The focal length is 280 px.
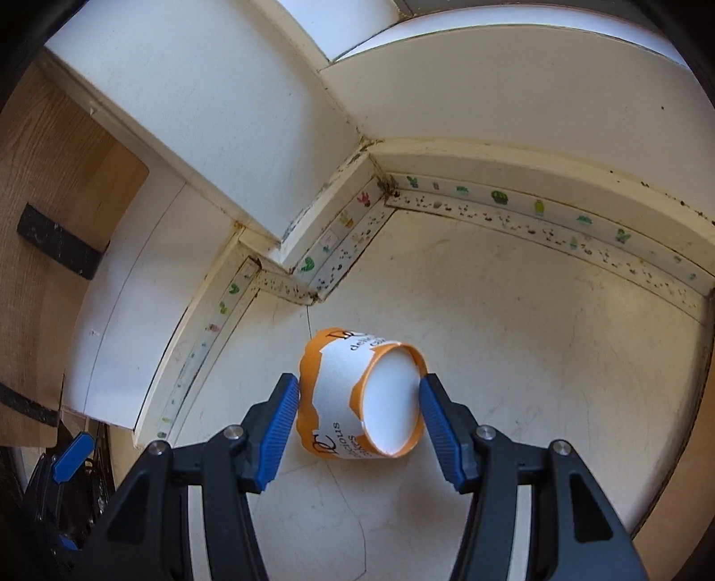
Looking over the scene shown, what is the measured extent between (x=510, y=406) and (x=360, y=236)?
0.480ft

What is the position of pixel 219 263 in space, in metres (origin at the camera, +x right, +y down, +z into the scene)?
(-0.127, -0.039, 0.225)

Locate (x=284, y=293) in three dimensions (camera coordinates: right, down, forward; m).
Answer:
(-0.059, -0.010, 0.212)

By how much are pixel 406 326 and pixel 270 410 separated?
0.087 m

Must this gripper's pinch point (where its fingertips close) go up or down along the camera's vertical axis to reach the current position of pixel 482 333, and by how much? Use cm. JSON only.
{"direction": "up", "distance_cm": 2.3}

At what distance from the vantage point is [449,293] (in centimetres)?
14.3

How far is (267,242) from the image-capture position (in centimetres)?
18.7

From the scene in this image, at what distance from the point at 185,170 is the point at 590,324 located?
24.5 cm

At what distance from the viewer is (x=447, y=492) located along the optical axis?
100 millimetres

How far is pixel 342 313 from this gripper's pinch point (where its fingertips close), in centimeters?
5.8

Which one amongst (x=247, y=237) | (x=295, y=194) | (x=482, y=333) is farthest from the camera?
(x=247, y=237)

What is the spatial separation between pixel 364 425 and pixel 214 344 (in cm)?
20.1

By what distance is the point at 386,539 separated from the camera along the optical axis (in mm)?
100

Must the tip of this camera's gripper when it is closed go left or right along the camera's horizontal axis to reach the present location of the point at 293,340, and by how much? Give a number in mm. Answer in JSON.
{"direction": "left", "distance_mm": 47}

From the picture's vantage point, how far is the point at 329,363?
4.21 inches

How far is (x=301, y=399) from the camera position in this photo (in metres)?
0.111

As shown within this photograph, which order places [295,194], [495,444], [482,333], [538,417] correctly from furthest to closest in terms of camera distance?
1. [295,194]
2. [482,333]
3. [538,417]
4. [495,444]

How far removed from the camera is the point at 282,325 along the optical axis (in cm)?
20.1

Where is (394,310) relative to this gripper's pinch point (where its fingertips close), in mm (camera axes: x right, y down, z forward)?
(20, -34, 27)

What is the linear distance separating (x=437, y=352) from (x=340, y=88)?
17.4 cm

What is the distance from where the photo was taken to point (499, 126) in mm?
105

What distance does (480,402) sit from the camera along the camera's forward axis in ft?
0.366

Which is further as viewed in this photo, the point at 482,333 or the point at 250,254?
the point at 250,254

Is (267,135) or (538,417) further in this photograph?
(267,135)

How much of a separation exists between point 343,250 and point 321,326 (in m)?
0.056

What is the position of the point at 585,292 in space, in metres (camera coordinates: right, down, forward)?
(0.113, -0.007, 0.102)

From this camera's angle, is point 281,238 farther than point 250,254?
No
